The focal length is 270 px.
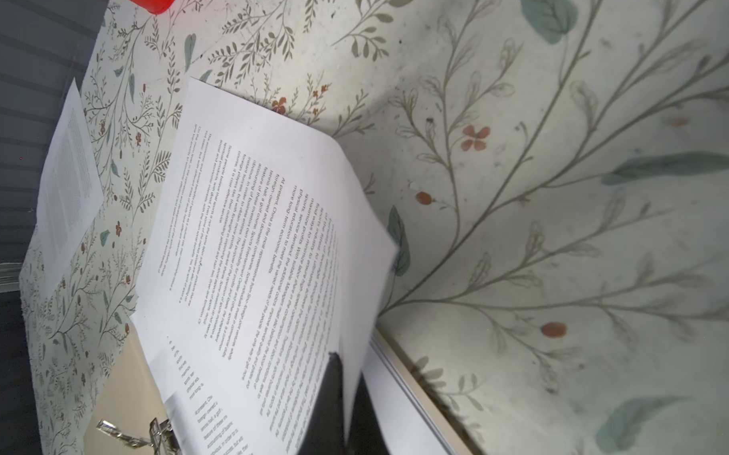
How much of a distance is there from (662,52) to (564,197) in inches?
2.01

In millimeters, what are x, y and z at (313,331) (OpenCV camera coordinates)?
(-31, 59, 161)

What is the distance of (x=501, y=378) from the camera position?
0.390 ft

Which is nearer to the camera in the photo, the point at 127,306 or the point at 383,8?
the point at 383,8

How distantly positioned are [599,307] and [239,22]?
0.268m

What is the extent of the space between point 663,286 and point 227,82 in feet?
0.870

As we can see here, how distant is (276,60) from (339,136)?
0.255ft

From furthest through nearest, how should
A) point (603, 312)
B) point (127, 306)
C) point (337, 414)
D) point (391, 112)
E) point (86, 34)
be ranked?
point (86, 34), point (127, 306), point (391, 112), point (603, 312), point (337, 414)

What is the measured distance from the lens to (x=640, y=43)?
3.89 inches

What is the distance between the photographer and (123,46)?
294 millimetres

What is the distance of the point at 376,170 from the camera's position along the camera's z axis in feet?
0.476

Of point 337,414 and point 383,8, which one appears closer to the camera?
point 337,414

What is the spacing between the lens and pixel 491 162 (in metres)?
0.120

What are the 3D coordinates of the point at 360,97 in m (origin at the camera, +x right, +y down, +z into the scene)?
(-0.003, -0.068, 0.149)

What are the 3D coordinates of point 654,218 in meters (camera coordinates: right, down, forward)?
(0.097, -0.003, 0.098)

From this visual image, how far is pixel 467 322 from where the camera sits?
0.125 m

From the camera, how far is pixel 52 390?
430mm

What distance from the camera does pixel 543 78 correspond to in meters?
0.111

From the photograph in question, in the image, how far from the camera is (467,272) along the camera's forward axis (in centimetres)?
12.5

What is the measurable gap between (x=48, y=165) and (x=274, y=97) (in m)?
0.570

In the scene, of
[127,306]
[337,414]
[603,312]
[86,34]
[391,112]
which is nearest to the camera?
[337,414]

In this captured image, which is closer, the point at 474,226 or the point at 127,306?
the point at 474,226
